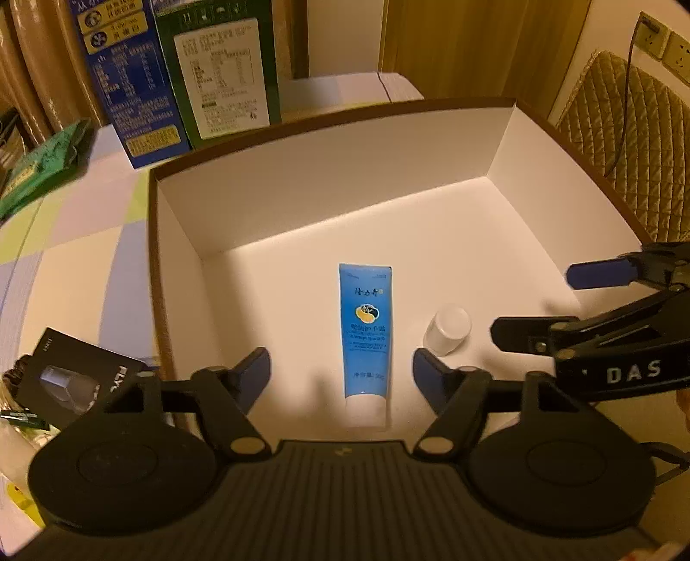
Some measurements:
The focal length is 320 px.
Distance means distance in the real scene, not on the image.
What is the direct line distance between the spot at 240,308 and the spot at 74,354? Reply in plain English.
I get 151 millimetres.
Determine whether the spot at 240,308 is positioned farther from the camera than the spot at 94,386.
yes
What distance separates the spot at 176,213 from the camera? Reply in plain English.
About 221 millimetres.
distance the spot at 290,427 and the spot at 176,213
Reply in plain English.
182 millimetres or so.
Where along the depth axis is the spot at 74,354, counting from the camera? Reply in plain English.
Maybe 183 millimetres.
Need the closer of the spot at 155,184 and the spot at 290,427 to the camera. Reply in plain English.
The spot at 155,184, it seems.
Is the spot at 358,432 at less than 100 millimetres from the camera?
no
